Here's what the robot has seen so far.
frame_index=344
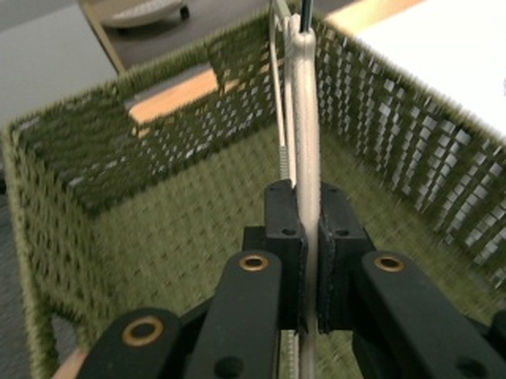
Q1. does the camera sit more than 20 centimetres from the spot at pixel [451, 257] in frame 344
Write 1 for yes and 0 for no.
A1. 1

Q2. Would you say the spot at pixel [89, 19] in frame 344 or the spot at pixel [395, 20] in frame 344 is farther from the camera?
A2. spot at pixel [89, 19] in frame 344

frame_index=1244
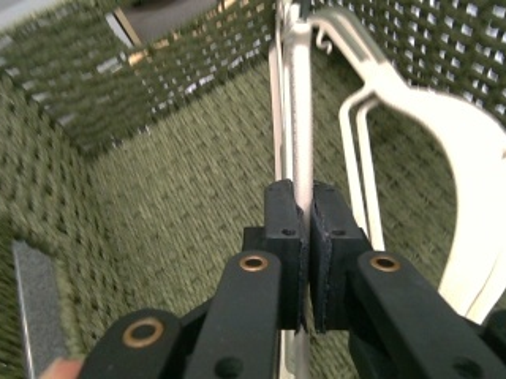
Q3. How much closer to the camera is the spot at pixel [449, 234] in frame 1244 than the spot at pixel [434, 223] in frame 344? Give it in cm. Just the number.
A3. 6.8

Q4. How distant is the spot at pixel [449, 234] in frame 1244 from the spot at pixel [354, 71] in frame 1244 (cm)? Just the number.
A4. 15.8

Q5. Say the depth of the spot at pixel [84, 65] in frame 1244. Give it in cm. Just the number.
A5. 26.3

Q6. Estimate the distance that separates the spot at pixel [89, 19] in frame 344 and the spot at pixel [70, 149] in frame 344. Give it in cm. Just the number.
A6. 114.3

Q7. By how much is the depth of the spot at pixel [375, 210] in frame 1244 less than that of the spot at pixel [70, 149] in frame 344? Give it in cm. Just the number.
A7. 7.2

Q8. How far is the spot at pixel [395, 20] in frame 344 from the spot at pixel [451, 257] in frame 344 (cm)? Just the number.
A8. 35.3

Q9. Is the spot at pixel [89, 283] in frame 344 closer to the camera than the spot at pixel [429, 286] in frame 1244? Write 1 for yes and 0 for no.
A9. 0

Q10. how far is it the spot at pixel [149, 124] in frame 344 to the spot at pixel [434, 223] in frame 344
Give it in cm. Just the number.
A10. 25.8

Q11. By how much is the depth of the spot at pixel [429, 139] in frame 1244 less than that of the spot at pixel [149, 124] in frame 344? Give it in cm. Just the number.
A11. 7.3

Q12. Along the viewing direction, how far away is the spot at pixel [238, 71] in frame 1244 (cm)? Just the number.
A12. 32.7

